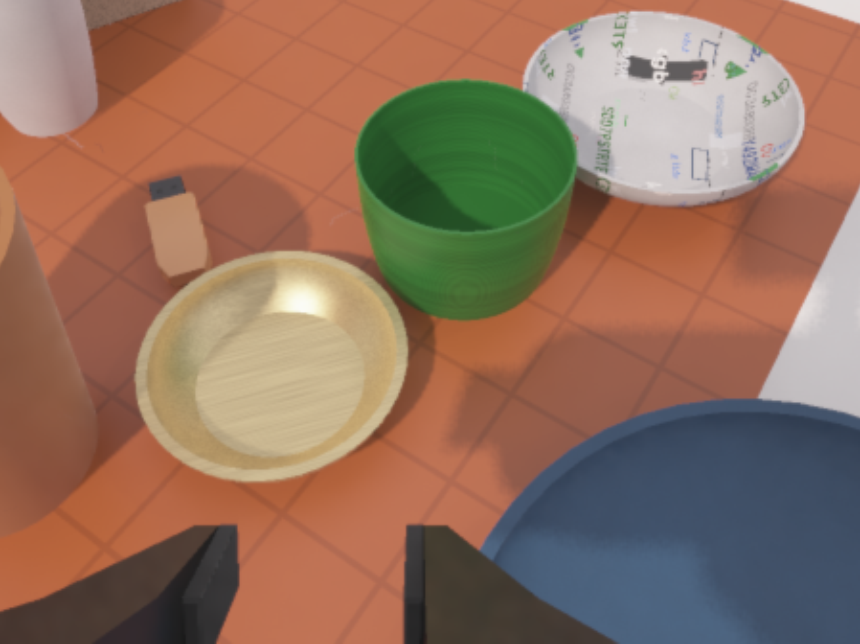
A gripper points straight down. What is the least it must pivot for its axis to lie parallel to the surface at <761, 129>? 53°
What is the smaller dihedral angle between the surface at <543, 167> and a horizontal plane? 86°
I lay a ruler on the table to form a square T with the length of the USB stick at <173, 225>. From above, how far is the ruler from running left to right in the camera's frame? 19°
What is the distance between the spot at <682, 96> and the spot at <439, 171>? 4.3 inches
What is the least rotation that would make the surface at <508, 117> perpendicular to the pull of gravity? 88°
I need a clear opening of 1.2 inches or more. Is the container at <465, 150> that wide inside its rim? yes
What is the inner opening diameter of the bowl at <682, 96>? 3.9 inches
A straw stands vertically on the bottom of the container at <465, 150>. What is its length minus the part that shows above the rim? 1.8 inches
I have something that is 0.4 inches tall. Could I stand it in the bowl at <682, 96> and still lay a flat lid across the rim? yes
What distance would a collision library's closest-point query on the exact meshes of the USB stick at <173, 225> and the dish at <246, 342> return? 0.5 inches
